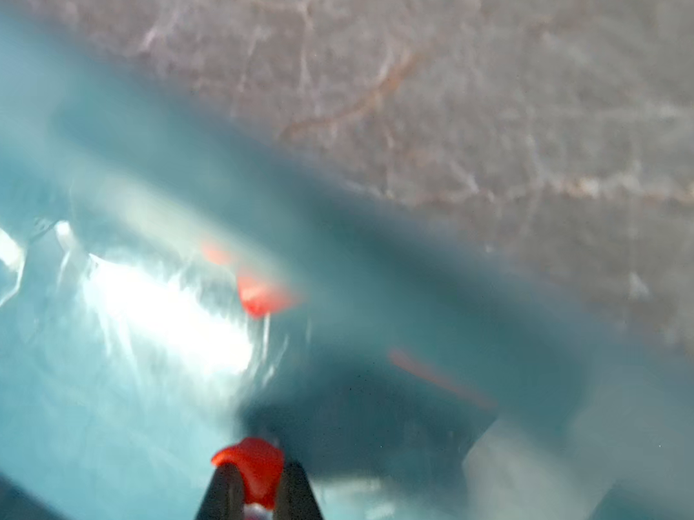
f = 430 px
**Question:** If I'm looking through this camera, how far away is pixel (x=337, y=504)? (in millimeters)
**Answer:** Looks like 103 mm.

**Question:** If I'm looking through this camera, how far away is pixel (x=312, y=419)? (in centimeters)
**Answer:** 9.7 cm from the camera.

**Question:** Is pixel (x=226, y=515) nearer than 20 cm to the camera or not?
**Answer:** Yes

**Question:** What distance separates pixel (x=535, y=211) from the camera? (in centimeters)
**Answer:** The camera is 8.8 cm from pixel (x=535, y=211).

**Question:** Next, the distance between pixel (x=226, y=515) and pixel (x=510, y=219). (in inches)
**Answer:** Roughly 2.9 in in a straight line.

